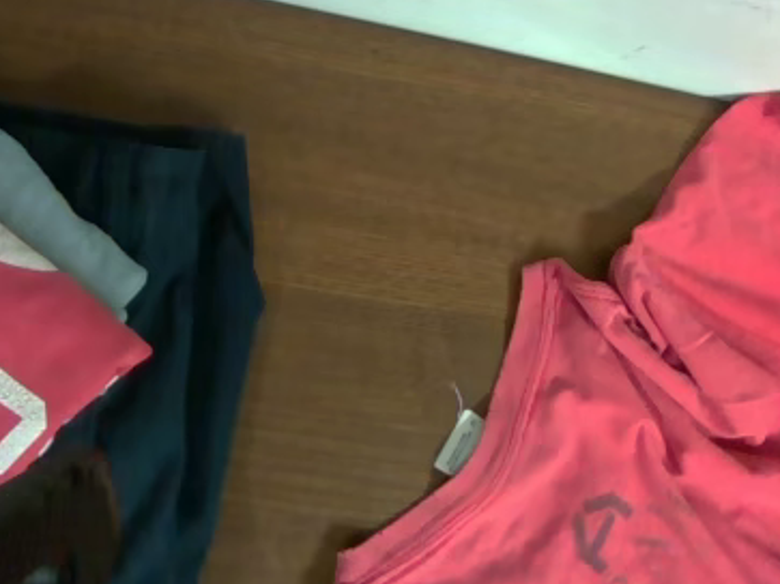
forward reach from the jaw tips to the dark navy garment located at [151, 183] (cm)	19.4
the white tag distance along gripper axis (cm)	19.2
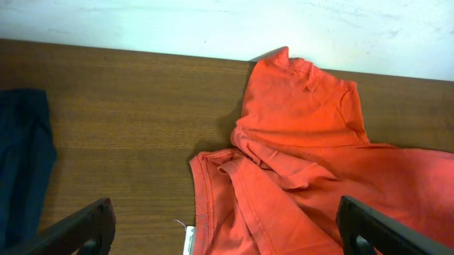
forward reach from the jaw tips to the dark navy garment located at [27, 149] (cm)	14.3
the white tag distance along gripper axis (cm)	11.4
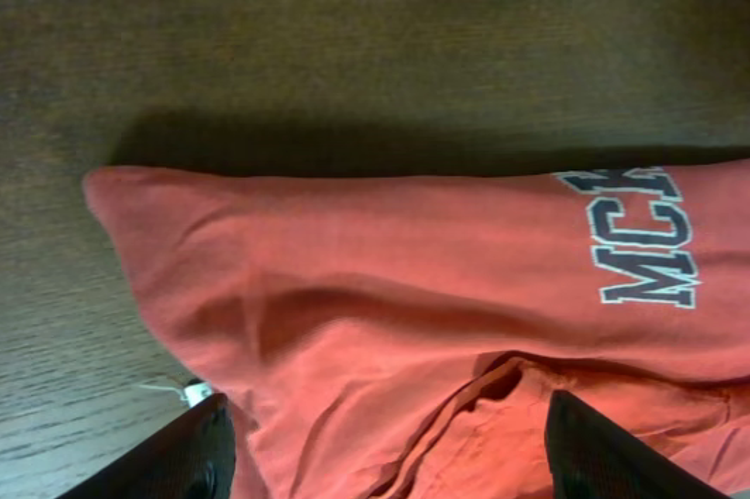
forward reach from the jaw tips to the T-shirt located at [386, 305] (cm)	6.4
